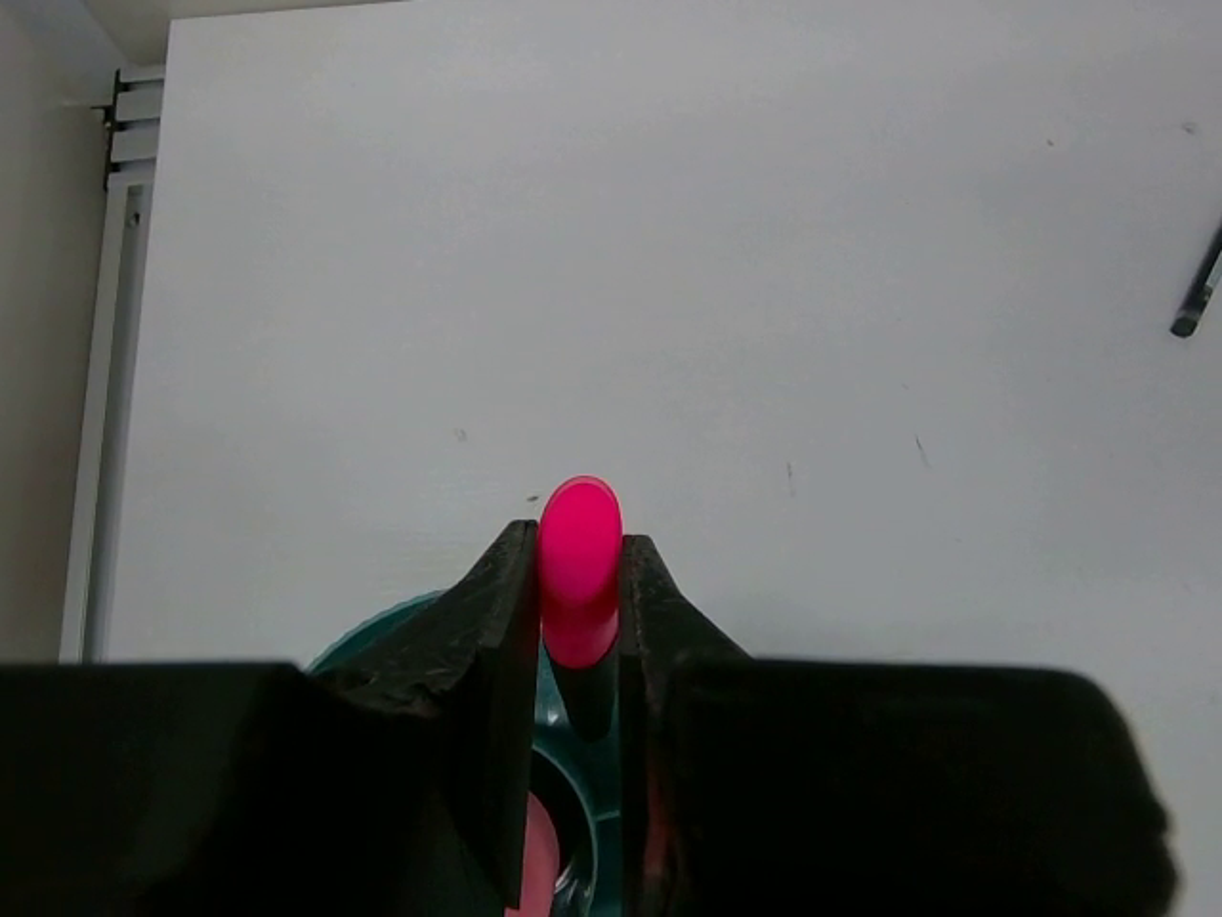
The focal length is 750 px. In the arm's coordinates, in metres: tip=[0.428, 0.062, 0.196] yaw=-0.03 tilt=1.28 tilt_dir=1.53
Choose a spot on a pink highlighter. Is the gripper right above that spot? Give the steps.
Pink highlighter: pixel (581, 570)
Where the gripper would land: (580, 548)
Gap right in the picture ≈ 0.000 m
Gap up in the picture ≈ -0.008 m
Picture right, in the arm's axes = (cos(yaw), sin(yaw)) = (cos(-0.03), sin(-0.03)) = (1.000, -0.030)
Picture up, in the arm's axes = (-sin(yaw), cos(yaw)) = (0.030, 1.000)
Move = gap right × picture right + gap up × picture up = 0.000 × (1.000, -0.030) + (-0.008) × (0.030, 1.000) = (0.000, -0.008) m
New position = tip + move = (0.428, 0.062) + (0.000, -0.008) = (0.428, 0.054) m
Length of the move = √(0.000² + (-0.008)²) = 0.008 m
Lined up (within 0.02 m)? 0.008 < 0.02, so yes
